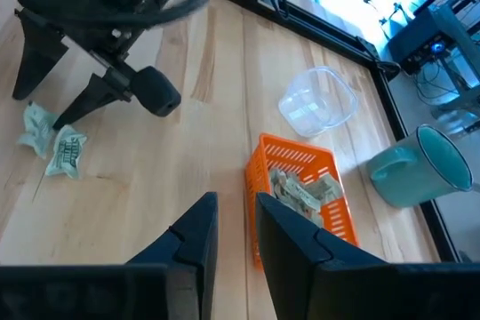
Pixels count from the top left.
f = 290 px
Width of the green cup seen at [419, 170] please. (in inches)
About 3.7 inches, judging by the image.
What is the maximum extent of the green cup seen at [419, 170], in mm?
It comes to about 133 millimetres.
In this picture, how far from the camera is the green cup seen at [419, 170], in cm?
40.2 centimetres from the camera.
